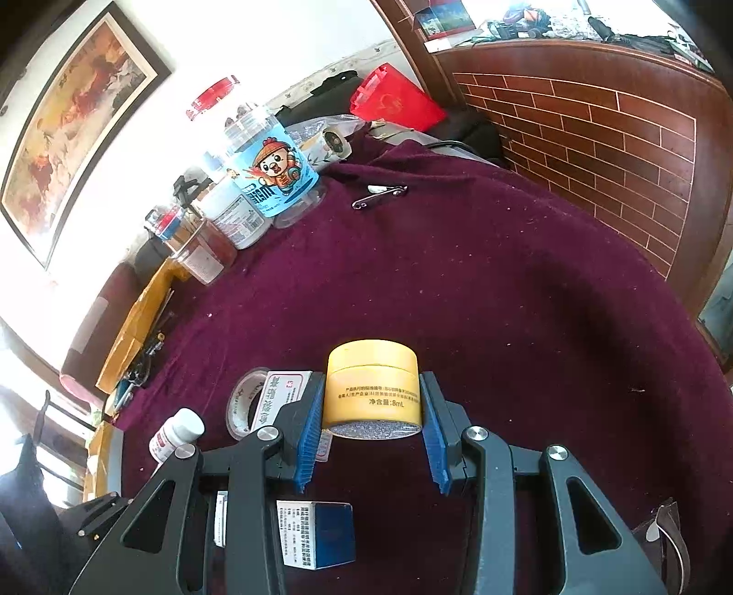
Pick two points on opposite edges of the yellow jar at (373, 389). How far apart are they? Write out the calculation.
True span: about 3.7 cm
Endpoints: (325, 389), (419, 389)
Span in the image = 419 - 325 = 94 px
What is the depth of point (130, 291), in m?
1.357
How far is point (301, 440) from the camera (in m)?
0.078
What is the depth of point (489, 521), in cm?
4.5
